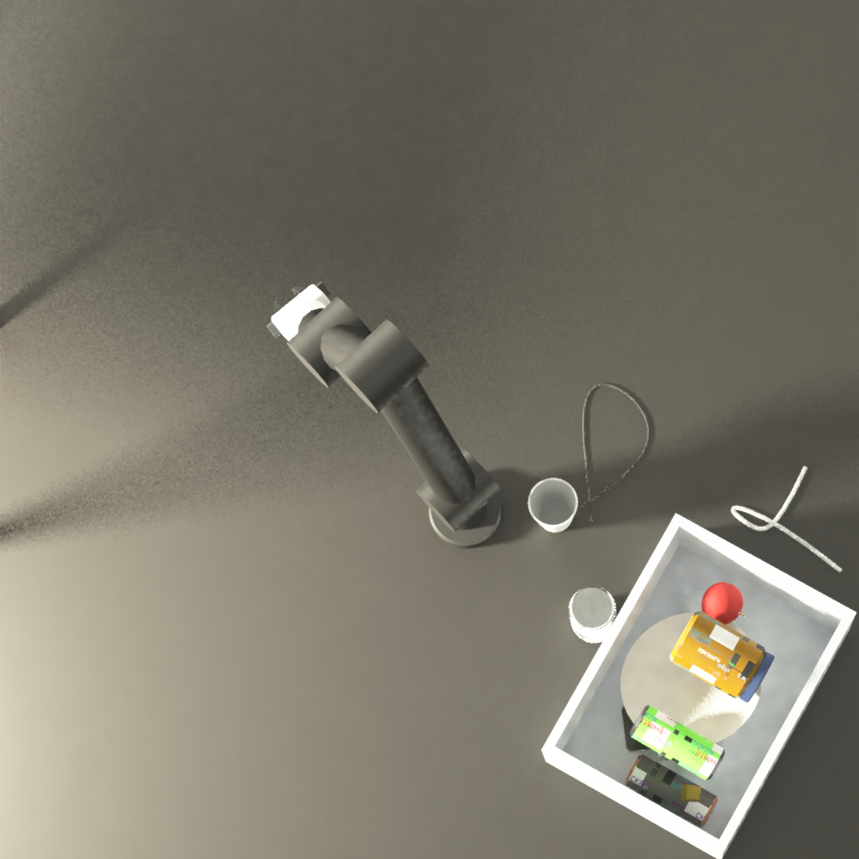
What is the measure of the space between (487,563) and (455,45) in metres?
0.83

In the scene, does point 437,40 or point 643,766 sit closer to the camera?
point 643,766

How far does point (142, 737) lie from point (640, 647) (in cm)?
77.2

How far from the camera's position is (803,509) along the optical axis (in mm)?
4863

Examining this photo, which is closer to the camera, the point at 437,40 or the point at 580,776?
the point at 580,776

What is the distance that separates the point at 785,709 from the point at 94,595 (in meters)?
1.07

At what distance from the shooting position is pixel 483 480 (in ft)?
15.34

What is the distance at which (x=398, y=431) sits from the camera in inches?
172.66

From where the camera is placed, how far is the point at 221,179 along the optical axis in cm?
503.6

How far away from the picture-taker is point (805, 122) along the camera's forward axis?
4985 mm

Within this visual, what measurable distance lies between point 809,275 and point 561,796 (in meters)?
0.89

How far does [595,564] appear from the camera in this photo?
4870 millimetres

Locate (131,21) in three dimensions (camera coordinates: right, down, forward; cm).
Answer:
(-47.5, -65.1, 510.0)

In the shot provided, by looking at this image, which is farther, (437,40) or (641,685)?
(437,40)

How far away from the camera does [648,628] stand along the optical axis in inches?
190.61

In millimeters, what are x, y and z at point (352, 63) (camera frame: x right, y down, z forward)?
(-122, -578, 5059)

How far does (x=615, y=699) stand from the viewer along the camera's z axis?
482.4cm
